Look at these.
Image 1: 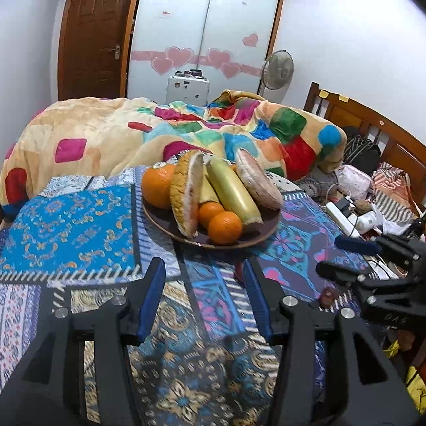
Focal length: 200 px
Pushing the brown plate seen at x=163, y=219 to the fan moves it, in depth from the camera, farther
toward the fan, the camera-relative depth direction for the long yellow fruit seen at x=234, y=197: farther
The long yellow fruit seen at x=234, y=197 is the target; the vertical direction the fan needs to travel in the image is down.
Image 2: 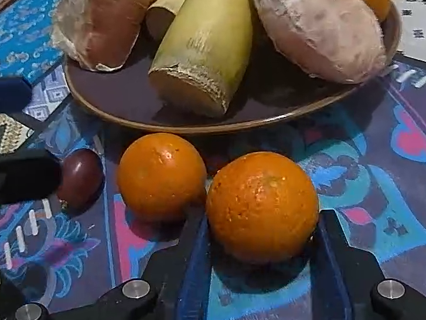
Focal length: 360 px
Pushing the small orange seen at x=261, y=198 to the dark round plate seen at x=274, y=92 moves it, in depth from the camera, farther
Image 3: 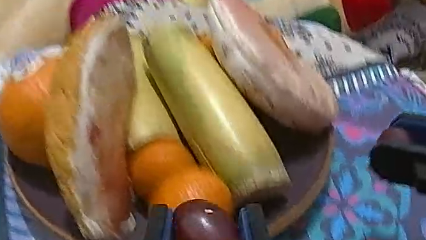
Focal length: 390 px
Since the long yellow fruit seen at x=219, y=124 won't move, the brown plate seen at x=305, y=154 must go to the left in the image to meet it.
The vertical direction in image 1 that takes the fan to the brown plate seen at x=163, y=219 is down.
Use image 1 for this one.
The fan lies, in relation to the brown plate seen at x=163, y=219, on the right side of it in the image.
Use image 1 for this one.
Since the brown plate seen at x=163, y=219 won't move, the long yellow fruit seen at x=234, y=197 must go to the left in the image to meet it.
